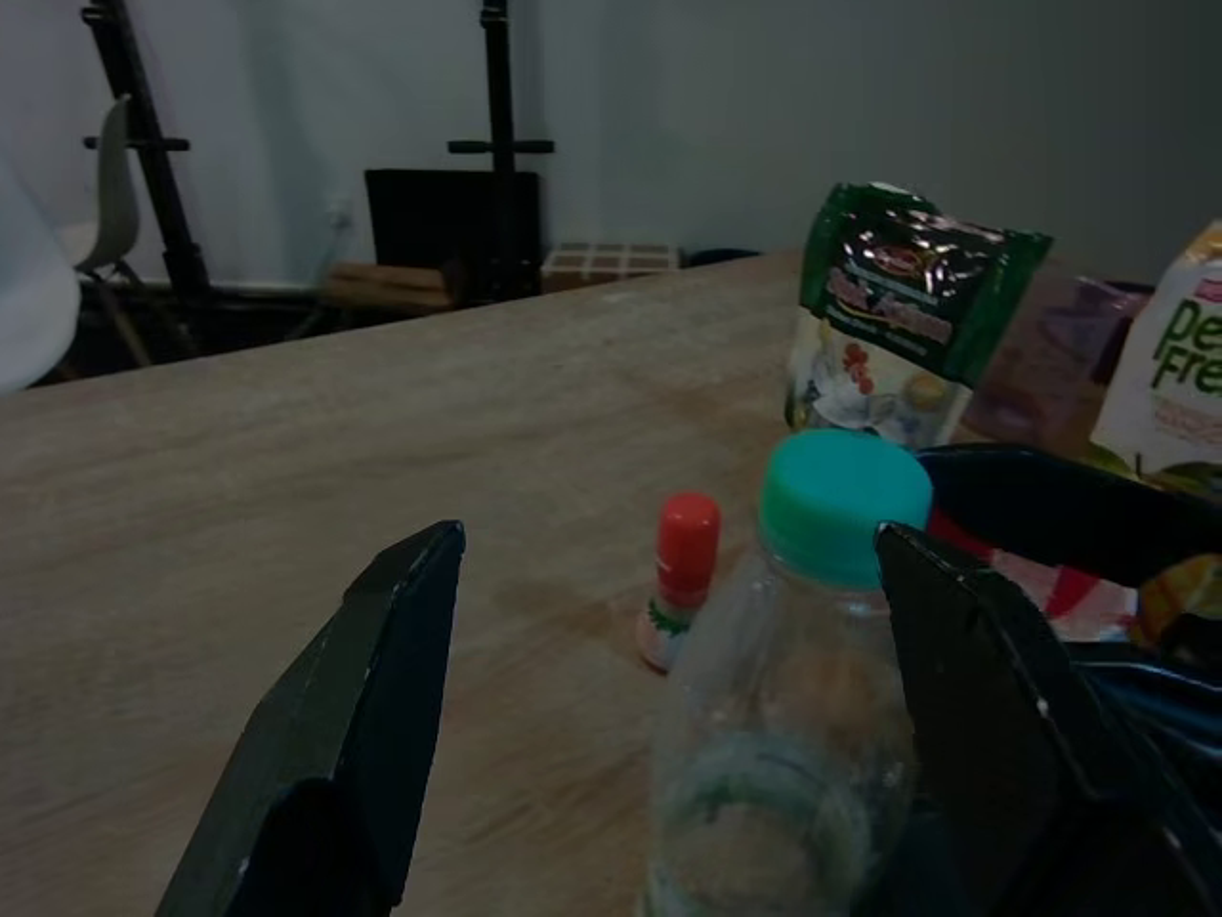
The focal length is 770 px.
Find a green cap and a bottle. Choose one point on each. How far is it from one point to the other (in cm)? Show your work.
Green cap: pixel (837, 482), depth: about 14.6 cm
Bottle: pixel (690, 526), depth: about 35.3 cm
Difference in the image plane: about 2.6 cm
Depth difference = 35.3 - 14.6 = 20.7 cm
Total distance = sqrt(difference in the image plane^2 + depth difference^2) = sqrt(2.6^2 + 20.7^2) = 20.9 cm
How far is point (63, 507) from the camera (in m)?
0.497
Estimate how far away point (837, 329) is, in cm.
52.0
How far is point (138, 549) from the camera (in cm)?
46.4
